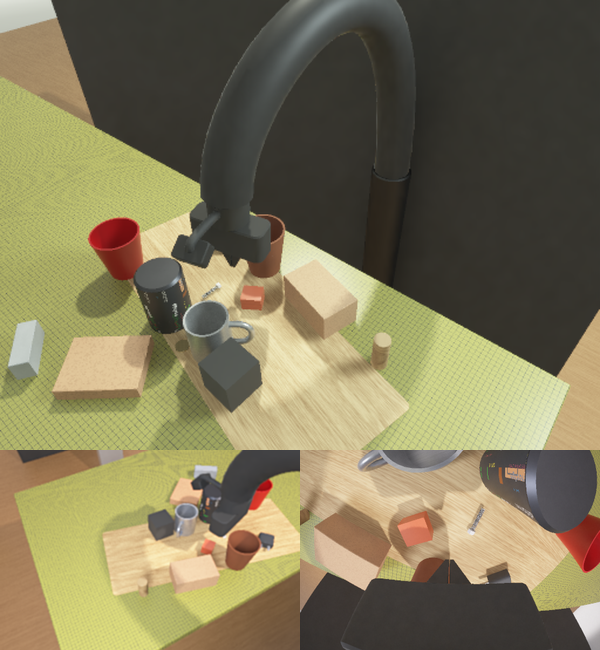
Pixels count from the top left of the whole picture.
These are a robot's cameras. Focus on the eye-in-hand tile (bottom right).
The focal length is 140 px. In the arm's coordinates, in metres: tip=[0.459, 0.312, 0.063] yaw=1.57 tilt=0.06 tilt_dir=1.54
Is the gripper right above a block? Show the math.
Block: pixel (416, 528)
Where the gripper would land: (447, 536)
Gap right in the image ≈ -0.038 m
Gap up in the image ≈ 0.024 m
Image right, in the arm's axes = (cos(yaw), sin(yaw)) = (cos(1.57), sin(1.57)) = (0.001, 1.000)
Image up, in the arm's axes = (-sin(yaw), cos(yaw)) = (-1.000, 0.001)
Move = gap right * image right + gap up * image up = -0.038 * (0.001, 1.000) + 0.024 * (-1.000, 0.001) = (-0.024, -0.038) m
New position = tip + move = (0.459, 0.312) + (-0.024, -0.038) = (0.435, 0.274) m
Distance to move = sqrt((-0.024)^2 + (-0.038)^2) = 0.045 m
Lined up (within 0.02 m)? 0.045 >= 0.02, so no
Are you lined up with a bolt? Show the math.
Bolt: pixel (475, 522)
Where the gripper would land: (447, 536)
Gap right in the image ≈ 0.037 m
Gap up in the image ≈ 0.025 m
Image right, in the arm's axes = (cos(yaw), sin(yaw)) = (cos(1.57), sin(1.57)) = (0.001, 1.000)
Image up, in the arm's axes = (-sin(yaw), cos(yaw)) = (-1.000, 0.001)
Move = gap right * image right + gap up * image up = 0.037 * (0.001, 1.000) + 0.025 * (-1.000, 0.001) = (-0.025, 0.037) m
New position = tip + move = (0.459, 0.312) + (-0.025, 0.037) = (0.434, 0.349) m
Distance to move = sqrt((-0.025)^2 + 0.037^2) = 0.045 m
Lined up (within 0.02 m)? 0.045 >= 0.02, so no
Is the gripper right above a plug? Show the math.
Plug: pixel (498, 577)
Where the gripper would land: (447, 536)
Gap right in the image ≈ 0.088 m
Gap up in the image ≈ -0.068 m
Image right, in the arm's axes = (cos(yaw), sin(yaw)) = (cos(1.57), sin(1.57)) = (0.001, 1.000)
Image up, in the arm's axes = (-sin(yaw), cos(yaw)) = (-1.000, 0.001)
Move = gap right * image right + gap up * image up = 0.088 * (0.001, 1.000) + (-0.068) * (-1.000, 0.001) = (0.068, 0.088) m
New position = tip + move = (0.459, 0.312) + (0.068, 0.088) = (0.527, 0.400) m
Distance to move = sqrt(0.068^2 + 0.088^2) = 0.111 m
Lined up (within 0.02 m)? 0.111 >= 0.02, so no
